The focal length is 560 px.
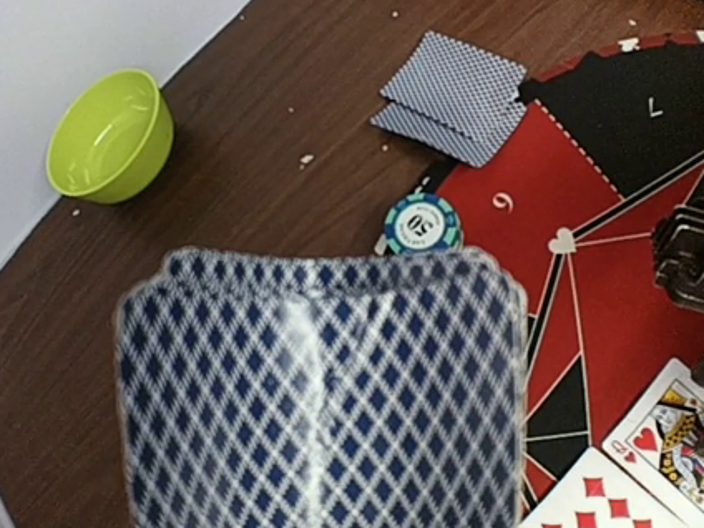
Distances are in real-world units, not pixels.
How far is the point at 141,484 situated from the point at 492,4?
1.326 feet

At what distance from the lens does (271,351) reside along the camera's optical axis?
6.1 centimetres

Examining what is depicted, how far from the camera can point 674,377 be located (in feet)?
0.831

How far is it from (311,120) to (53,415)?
0.292 metres

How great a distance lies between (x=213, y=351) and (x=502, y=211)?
0.279 meters

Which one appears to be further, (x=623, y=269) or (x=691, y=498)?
(x=623, y=269)

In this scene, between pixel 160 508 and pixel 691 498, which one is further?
pixel 691 498

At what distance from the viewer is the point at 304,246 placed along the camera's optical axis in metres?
0.352

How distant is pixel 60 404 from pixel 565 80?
42.3 cm

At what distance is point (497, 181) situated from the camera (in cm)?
32.3

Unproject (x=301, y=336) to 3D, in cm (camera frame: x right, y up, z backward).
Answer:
(-0.6, -0.8, -6.1)

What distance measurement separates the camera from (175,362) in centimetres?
6.1

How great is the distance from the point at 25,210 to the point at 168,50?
19.3 cm

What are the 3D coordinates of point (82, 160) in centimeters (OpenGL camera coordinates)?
(-22.2, 8.4, -41.8)

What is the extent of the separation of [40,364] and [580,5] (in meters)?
0.491

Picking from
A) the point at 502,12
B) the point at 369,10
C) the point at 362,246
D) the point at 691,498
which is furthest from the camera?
the point at 369,10

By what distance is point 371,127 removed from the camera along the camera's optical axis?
0.368m

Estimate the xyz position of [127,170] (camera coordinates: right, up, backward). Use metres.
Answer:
(-0.155, 0.064, -0.361)

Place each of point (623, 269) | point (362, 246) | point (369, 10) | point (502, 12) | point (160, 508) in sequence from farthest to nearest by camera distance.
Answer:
1. point (369, 10)
2. point (502, 12)
3. point (362, 246)
4. point (623, 269)
5. point (160, 508)

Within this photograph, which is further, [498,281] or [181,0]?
[181,0]

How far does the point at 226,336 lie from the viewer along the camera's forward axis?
0.200ft

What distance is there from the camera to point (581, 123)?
0.318 metres

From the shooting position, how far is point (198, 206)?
392mm
